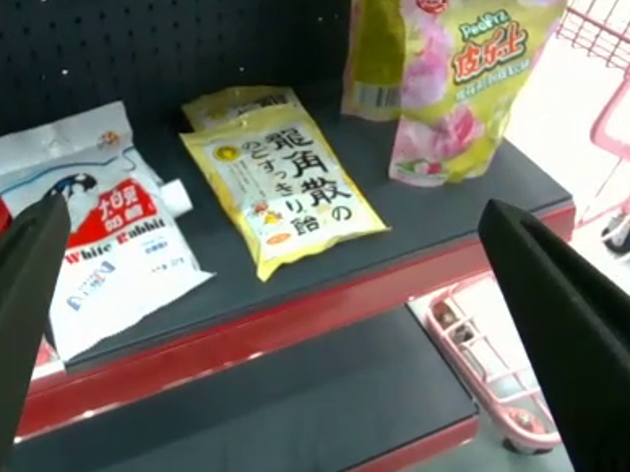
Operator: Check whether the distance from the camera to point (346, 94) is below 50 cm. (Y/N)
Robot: N
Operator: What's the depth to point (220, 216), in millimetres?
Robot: 487 mm
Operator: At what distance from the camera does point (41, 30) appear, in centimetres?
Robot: 46.6 cm
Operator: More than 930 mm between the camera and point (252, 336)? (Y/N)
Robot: N
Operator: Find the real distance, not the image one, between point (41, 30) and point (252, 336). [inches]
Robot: 13.5 in
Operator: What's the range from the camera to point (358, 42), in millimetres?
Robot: 556 mm
